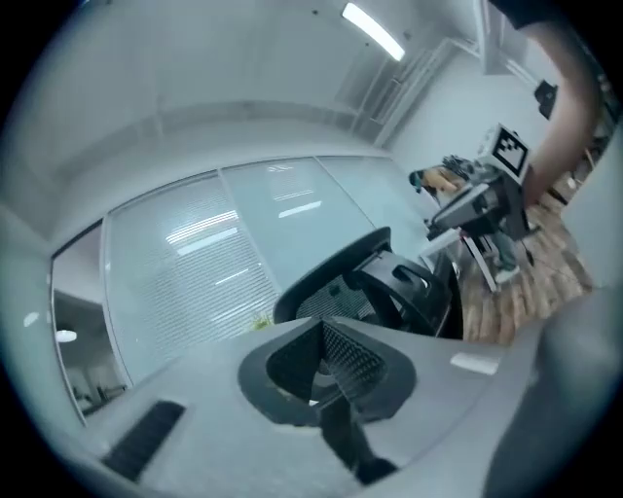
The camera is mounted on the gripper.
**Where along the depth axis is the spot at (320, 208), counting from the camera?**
The camera is 124.7 centimeters from the spot at (320, 208).

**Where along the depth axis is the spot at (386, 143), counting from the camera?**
The camera is 282.1 centimeters from the spot at (386, 143).

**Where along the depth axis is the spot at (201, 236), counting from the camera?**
The camera is 80.9 centimeters from the spot at (201, 236).

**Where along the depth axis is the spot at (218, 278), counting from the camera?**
The camera is 75.0 centimeters from the spot at (218, 278).

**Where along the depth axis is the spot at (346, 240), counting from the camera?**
The camera is 118.5 centimeters from the spot at (346, 240).

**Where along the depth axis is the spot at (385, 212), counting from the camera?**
The camera is 158.0 centimeters from the spot at (385, 212).

